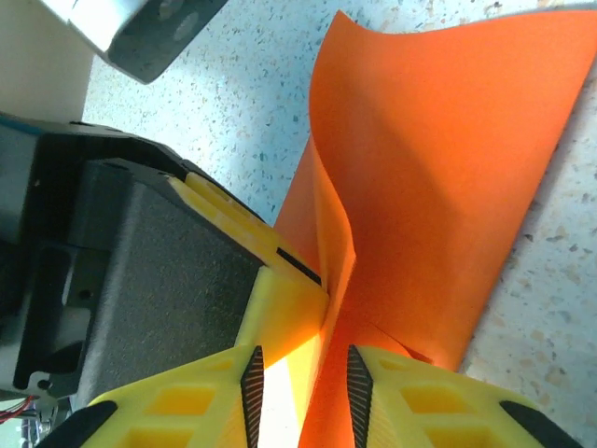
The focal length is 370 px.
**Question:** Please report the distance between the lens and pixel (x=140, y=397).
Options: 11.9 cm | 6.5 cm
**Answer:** 6.5 cm

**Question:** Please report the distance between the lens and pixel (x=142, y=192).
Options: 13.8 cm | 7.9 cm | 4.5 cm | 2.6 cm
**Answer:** 7.9 cm

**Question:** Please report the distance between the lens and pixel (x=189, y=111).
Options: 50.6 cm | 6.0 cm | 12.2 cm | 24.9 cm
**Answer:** 24.9 cm

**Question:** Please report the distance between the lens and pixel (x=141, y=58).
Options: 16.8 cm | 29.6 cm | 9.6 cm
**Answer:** 9.6 cm

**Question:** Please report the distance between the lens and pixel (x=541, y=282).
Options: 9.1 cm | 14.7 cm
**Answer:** 9.1 cm

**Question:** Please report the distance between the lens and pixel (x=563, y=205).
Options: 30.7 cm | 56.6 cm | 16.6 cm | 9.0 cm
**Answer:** 9.0 cm

